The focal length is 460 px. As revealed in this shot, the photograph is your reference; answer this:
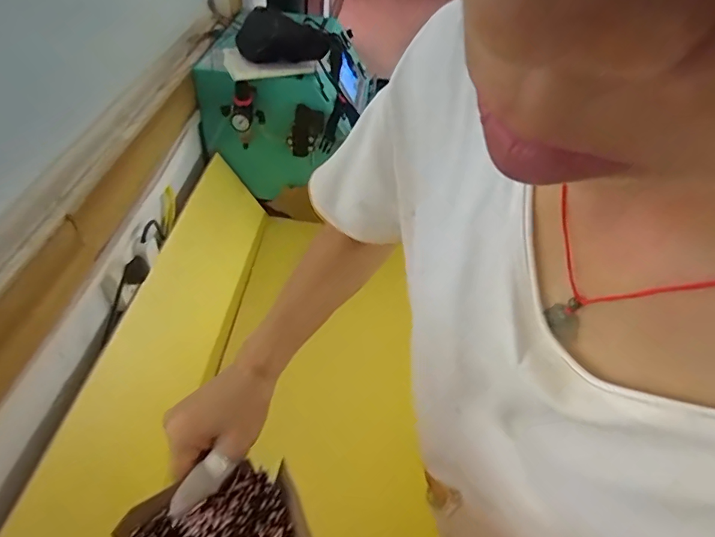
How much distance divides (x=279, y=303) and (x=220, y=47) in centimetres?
80.6

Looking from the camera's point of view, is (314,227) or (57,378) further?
(314,227)

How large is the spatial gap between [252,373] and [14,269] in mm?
356

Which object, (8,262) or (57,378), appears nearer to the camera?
(8,262)

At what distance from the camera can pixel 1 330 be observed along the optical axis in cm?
51.1

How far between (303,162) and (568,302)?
92.2cm

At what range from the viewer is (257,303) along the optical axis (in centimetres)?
106.1

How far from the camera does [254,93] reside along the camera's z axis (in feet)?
3.07

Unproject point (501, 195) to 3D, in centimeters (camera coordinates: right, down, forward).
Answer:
(7.5, -3.8, 24.0)

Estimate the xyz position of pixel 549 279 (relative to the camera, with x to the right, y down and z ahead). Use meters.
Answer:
(0.092, 0.005, 0.220)

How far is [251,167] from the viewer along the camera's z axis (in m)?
1.07

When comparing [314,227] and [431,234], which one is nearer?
[431,234]

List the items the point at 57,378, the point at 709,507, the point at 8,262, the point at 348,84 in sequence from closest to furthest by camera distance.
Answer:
the point at 709,507 < the point at 8,262 < the point at 57,378 < the point at 348,84

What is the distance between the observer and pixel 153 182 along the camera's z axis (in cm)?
81.7

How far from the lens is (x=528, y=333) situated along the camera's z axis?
0.23 metres

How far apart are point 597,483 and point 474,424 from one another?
12.2 cm

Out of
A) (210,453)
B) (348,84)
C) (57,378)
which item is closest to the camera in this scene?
(210,453)

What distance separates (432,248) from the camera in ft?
1.00

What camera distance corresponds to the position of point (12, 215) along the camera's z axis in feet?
1.84

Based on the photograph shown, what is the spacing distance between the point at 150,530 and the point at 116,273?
456 millimetres

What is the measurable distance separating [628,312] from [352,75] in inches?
43.63

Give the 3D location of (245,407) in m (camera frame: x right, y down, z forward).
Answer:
(-0.090, 0.112, 0.371)

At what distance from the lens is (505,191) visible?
0.24m
